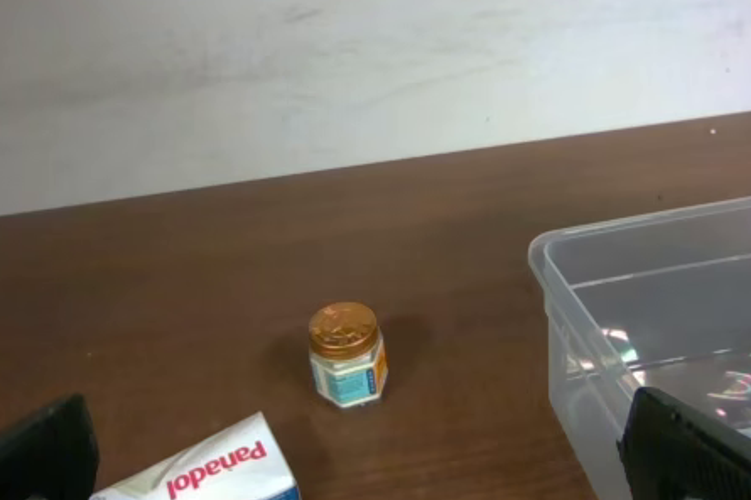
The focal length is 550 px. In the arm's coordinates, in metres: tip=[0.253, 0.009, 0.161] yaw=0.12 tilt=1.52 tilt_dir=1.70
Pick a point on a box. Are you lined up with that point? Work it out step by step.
Box: at (221, 485)
Going straight down, the gripper lands: below the image
Error right in the image ≈ -0.085 m
Error up in the image ≈ 0.100 m
Image right, in the arm's axes = (cos(yaw), sin(yaw)) = (cos(0.12), sin(0.12)) = (0.993, 0.120)
Image up, in the arm's axes = (-sin(yaw), cos(yaw)) = (-0.120, 0.993)
Move = error right × image right + error up × image up = -0.085 × (0.993, 0.120) + 0.100 × (-0.120, 0.993) = (-0.096, 0.089) m
Goal = tip + move = (0.253, 0.009) + (-0.096, 0.089) = (0.157, 0.098) m
Length of the move = √((-0.096)² + 0.089²) = 0.131 m
Lined up (within 0.02 m)? 0.131 ≥ 0.02, so no
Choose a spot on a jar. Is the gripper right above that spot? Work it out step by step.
Jar: at (350, 369)
Going straight down, the gripper lands: below the image
Error right in the image ≈ -0.025 m
Error up in the image ≈ 0.164 m
Image right, in the arm's axes = (cos(yaw), sin(yaw)) = (cos(0.12), sin(0.12)) = (0.993, 0.120)
Image up, in the arm's axes = (-sin(yaw), cos(yaw)) = (-0.120, 0.993)
Move = error right × image right + error up × image up = -0.025 × (0.993, 0.120) + 0.164 × (-0.120, 0.993) = (-0.045, 0.160) m
Goal = tip + move = (0.253, 0.009) + (-0.045, 0.160) = (0.208, 0.169) m
Length of the move = √((-0.045)² + 0.160²) = 0.166 m
Lined up (within 0.02 m)? 0.166 ≥ 0.02, so no
